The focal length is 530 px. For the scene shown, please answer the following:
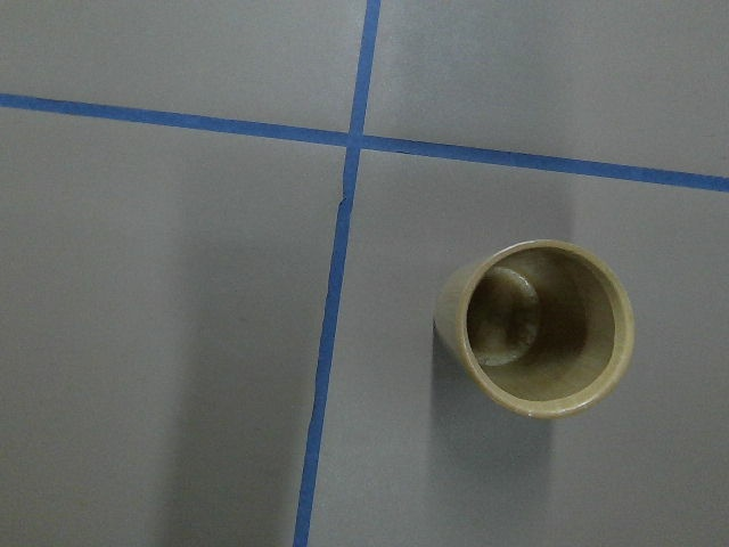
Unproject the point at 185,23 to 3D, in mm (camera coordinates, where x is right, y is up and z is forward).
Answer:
(-132, 182, 384)

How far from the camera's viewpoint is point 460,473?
1.221 ft

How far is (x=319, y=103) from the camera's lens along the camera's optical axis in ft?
1.25

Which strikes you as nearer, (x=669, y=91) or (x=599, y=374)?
(x=599, y=374)

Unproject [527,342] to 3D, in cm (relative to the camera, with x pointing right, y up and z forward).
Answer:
(11.3, -4.9, 36.5)

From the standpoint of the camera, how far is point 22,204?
15.20 inches

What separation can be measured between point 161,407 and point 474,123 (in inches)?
12.01

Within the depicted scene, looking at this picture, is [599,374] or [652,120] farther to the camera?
[652,120]

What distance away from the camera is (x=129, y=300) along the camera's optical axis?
38.3 centimetres

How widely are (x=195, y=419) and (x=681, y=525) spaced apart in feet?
1.15

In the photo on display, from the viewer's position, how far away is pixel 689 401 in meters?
0.37

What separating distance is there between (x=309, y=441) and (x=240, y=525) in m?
0.08

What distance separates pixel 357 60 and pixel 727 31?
0.27m

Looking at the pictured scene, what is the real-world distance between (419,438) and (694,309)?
214 millimetres

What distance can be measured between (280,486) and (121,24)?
0.36 meters

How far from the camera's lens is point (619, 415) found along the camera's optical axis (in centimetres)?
36.9

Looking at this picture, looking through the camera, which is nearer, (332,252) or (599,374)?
(599,374)

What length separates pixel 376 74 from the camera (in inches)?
14.94

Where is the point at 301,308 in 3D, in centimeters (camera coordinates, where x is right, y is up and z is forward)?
(-4.6, -2.6, 37.9)

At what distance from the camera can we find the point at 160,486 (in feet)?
1.24

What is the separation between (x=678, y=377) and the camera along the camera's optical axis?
36.9 cm
